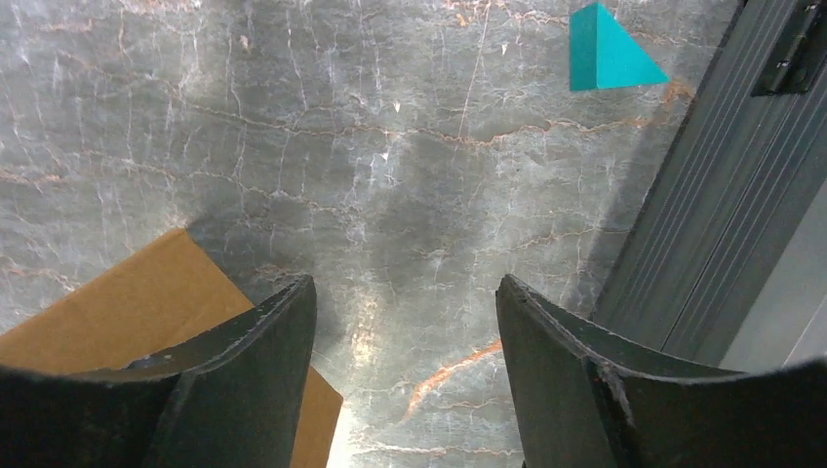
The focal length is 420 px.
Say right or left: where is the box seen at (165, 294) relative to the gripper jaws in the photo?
left
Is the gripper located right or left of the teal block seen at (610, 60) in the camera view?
left
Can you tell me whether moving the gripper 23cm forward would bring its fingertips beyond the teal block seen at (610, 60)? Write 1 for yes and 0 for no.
1
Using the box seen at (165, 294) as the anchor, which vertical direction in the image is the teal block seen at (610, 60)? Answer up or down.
up
